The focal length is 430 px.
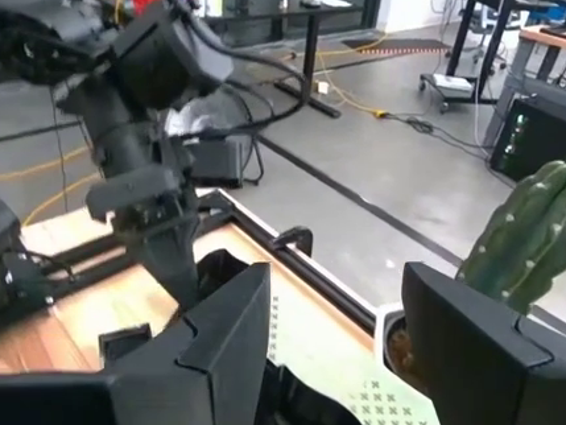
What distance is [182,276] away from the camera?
0.34m

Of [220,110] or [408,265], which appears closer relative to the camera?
[408,265]

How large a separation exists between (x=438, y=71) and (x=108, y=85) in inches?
170.71

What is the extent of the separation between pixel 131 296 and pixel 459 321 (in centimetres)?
60.1

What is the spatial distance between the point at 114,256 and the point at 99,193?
42.4cm

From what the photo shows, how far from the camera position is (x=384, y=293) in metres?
1.85

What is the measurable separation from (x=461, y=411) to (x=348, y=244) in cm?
204.3

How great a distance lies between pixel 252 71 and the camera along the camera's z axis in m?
3.66

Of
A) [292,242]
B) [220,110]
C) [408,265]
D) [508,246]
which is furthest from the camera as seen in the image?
[220,110]

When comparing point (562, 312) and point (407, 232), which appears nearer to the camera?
point (562, 312)

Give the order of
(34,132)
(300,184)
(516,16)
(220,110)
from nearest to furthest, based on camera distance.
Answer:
1. (220,110)
2. (300,184)
3. (34,132)
4. (516,16)

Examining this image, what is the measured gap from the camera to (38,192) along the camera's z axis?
228.1 cm

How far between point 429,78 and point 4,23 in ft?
12.46

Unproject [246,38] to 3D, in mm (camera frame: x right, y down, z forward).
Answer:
(-371, -1766, 4324)

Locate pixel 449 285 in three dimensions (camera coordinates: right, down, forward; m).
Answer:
(0.035, 0.015, 0.088)

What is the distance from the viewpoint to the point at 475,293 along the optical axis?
8.3 cm

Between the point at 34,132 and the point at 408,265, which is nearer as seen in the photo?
the point at 408,265

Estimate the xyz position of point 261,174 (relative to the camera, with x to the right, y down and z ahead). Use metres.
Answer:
(-0.119, -0.220, 2.499)

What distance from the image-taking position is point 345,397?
1.167 feet

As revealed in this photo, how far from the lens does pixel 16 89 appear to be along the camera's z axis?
10.595ft

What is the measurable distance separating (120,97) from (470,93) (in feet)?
12.19

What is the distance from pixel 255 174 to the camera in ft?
8.15

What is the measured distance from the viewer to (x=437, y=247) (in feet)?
6.95
